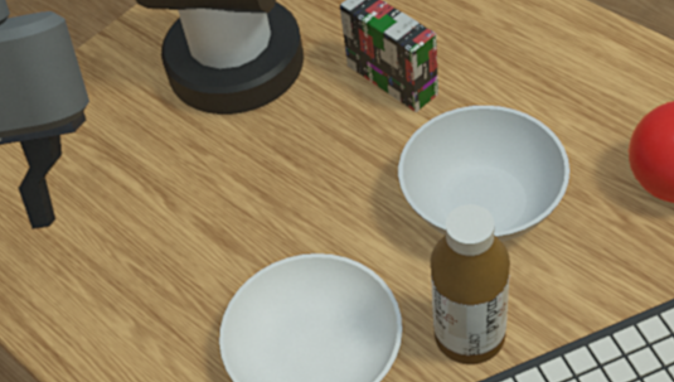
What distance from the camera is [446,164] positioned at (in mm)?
815

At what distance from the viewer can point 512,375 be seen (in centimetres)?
69.0

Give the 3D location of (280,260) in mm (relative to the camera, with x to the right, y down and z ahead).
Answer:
(-45, 55, 788)

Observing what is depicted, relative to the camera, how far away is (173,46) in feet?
2.959

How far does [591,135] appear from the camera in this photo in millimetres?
832

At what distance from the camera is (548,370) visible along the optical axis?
68.7 cm

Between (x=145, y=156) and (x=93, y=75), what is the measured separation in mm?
123

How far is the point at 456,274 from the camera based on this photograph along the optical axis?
63.6 centimetres

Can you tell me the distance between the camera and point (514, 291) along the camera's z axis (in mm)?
747

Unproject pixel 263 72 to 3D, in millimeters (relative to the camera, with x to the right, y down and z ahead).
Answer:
(-63, -103, 869)

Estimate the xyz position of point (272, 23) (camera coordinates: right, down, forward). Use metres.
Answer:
(-0.058, -0.151, 0.906)

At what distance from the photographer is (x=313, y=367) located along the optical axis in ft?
2.366

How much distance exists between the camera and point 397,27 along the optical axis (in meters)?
0.829
